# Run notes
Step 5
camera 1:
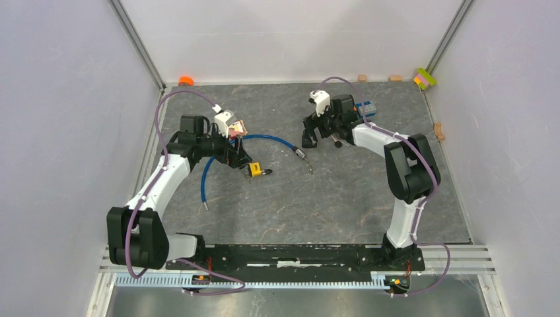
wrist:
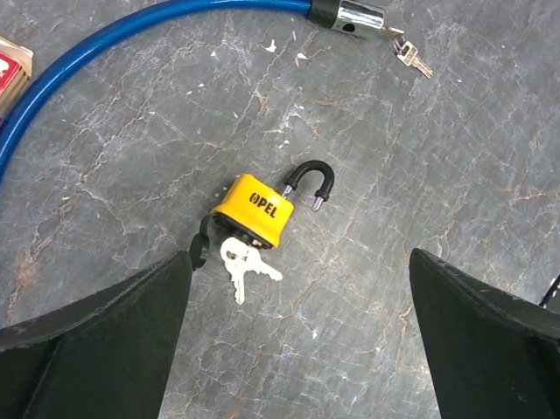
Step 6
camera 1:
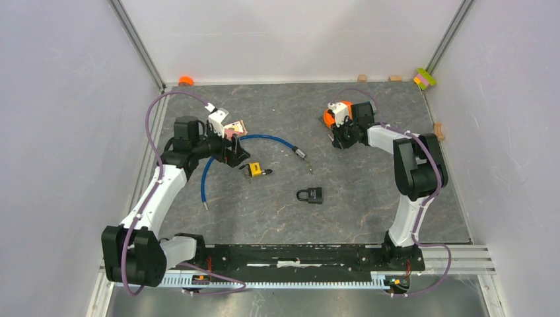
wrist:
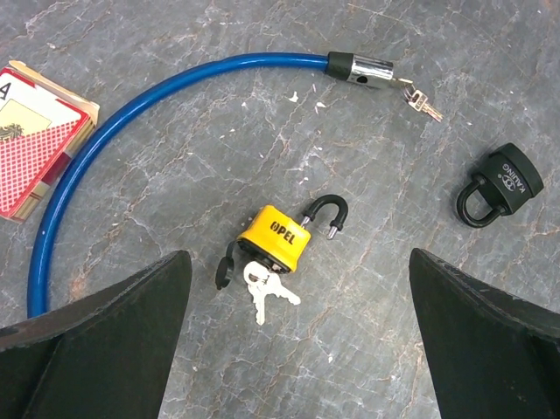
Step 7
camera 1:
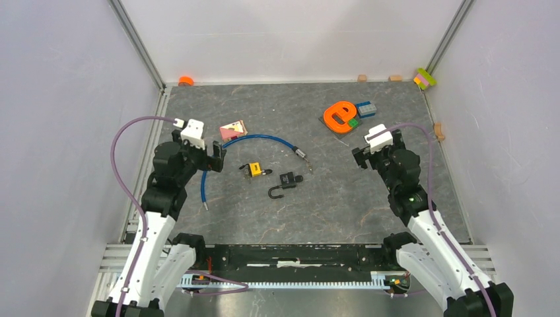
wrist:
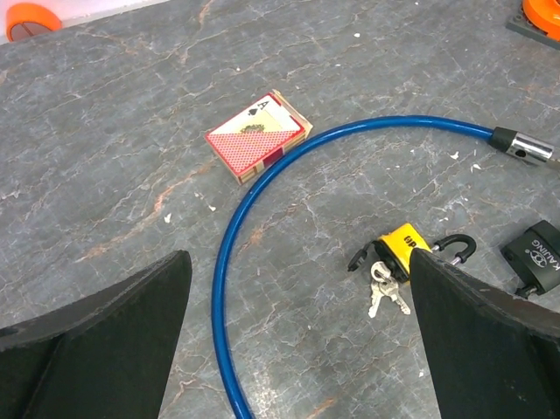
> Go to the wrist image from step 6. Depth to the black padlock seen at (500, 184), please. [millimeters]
Approximately 340 millimetres
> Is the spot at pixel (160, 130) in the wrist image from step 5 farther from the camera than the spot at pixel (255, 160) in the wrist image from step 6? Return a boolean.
False
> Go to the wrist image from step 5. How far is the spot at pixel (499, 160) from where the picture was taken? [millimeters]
Approximately 357 millimetres
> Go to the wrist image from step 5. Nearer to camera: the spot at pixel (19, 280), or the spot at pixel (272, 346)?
The spot at pixel (19, 280)
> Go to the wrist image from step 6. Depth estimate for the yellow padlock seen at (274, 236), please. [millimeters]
Approximately 287 millimetres
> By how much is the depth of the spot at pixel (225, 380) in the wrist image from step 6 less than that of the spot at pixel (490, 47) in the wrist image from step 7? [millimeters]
163 millimetres
